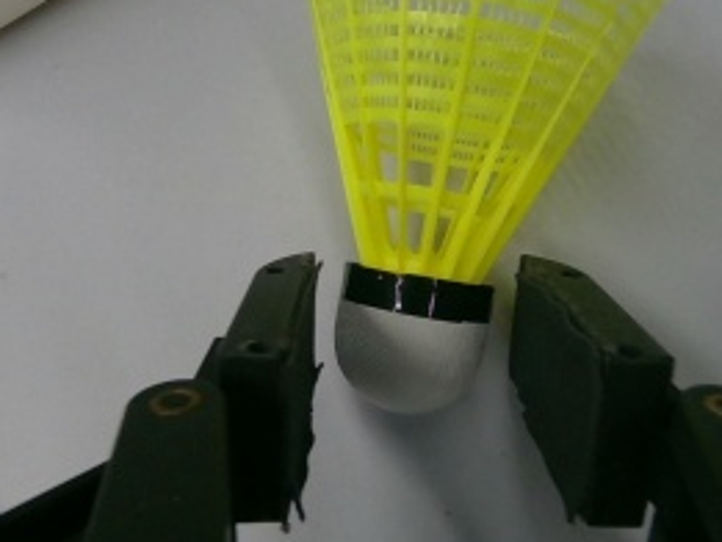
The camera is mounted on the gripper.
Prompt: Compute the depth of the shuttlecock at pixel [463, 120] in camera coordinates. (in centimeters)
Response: 8.0

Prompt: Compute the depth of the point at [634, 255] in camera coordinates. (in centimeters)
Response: 11.6

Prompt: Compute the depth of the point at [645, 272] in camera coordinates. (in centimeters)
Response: 11.4

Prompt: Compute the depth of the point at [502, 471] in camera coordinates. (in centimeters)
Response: 11.1

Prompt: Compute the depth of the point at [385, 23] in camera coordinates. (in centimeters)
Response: 7.8

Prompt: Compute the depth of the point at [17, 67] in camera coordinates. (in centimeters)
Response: 16.6

